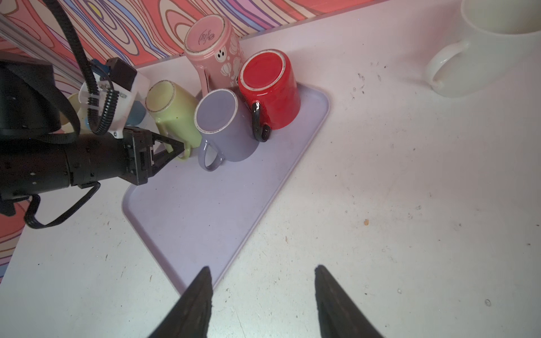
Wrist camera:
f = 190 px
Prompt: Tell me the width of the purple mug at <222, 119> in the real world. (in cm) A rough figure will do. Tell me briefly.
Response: Measured across, the purple mug at <222, 119> comes to 8cm.

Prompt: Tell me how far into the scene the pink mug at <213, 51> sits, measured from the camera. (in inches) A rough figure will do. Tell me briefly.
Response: The pink mug at <213, 51> has a depth from the camera of 11in.

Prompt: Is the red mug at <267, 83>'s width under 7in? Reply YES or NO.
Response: YES

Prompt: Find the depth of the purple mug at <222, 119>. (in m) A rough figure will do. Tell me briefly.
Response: The purple mug at <222, 119> appears at a camera distance of 0.27m.

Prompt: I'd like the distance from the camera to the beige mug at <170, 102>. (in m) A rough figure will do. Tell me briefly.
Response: In camera coordinates, the beige mug at <170, 102> has a depth of 0.29m.

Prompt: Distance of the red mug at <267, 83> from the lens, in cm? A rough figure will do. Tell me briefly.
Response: In camera coordinates, the red mug at <267, 83> has a depth of 26cm.

